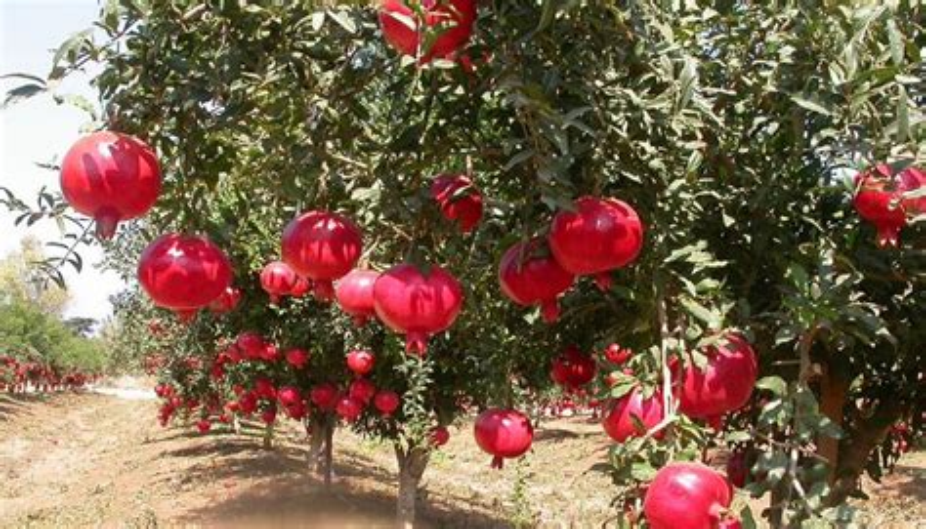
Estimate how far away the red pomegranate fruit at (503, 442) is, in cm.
225.8
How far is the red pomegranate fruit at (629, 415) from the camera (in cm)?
161.3
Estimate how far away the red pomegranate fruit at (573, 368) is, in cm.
276.4
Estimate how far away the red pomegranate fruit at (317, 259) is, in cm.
165.4
